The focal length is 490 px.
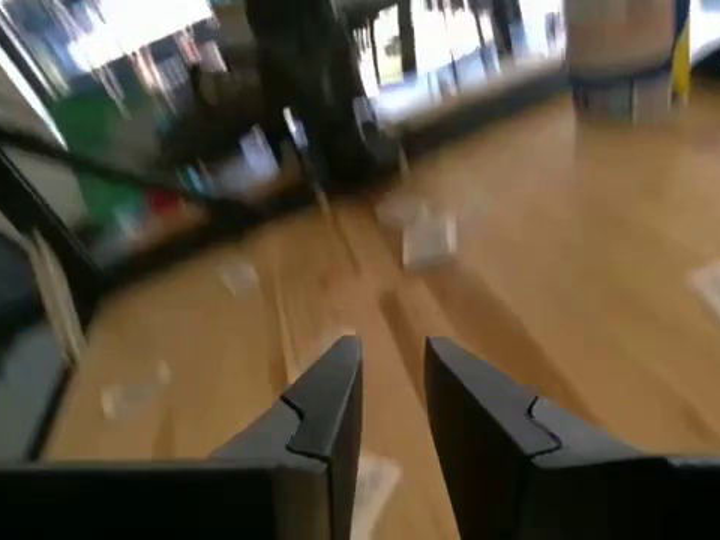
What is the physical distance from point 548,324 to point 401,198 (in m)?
0.248

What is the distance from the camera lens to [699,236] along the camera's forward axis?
35.0 cm

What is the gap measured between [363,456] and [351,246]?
0.239 meters

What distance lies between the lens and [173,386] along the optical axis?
0.418 m

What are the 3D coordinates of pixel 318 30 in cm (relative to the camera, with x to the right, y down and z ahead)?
(-3.3, -19.1, 38.6)

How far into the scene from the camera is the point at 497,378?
0.269 feet

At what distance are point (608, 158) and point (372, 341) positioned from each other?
0.289 meters

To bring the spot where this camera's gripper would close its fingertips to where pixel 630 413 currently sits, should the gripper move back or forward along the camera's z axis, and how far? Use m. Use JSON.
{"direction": "forward", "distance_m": 0.161}

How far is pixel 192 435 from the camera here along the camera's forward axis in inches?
14.42

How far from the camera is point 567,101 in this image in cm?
58.4

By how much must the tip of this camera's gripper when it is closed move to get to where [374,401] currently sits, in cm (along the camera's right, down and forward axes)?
(0.2, 7.2, 22.6)

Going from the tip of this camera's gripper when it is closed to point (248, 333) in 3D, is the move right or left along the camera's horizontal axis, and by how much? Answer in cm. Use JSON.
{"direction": "left", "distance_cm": 11.0}

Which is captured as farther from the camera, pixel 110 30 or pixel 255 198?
pixel 110 30

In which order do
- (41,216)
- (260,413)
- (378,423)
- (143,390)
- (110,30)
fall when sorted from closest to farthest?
(378,423) → (260,413) → (143,390) → (41,216) → (110,30)

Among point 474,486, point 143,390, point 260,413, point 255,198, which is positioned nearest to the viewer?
point 474,486

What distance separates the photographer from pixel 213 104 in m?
0.415

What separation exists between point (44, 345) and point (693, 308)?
64.2 centimetres

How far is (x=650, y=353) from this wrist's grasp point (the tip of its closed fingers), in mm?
251

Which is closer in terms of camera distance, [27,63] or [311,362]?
[311,362]

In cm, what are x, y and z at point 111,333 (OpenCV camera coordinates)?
(-27.3, 7.0, 52.5)

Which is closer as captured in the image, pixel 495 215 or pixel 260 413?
pixel 260 413

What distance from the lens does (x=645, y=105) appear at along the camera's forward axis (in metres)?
0.469

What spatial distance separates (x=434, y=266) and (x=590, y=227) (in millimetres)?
130

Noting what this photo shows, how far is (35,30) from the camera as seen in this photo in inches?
94.88

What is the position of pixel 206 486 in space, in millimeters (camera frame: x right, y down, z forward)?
(-11, 16, 35)

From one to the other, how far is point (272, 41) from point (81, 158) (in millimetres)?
308

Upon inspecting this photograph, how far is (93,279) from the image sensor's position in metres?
0.573
